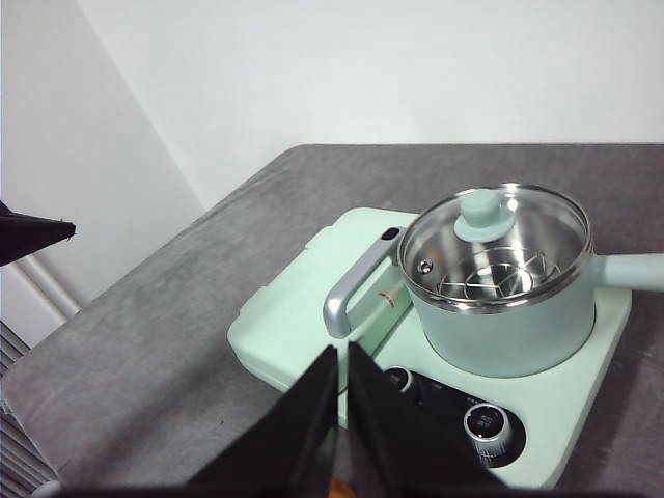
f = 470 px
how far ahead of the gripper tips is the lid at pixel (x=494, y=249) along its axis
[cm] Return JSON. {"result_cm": 25.2}
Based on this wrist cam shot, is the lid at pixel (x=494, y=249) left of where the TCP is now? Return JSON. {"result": false}
